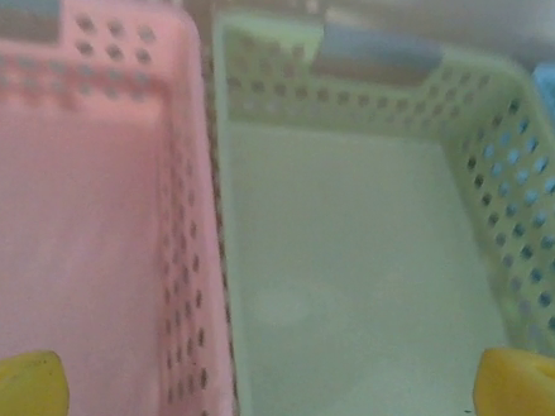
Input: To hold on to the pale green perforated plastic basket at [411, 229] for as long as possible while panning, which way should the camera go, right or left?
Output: Right.
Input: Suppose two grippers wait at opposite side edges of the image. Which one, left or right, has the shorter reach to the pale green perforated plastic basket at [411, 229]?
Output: Right.
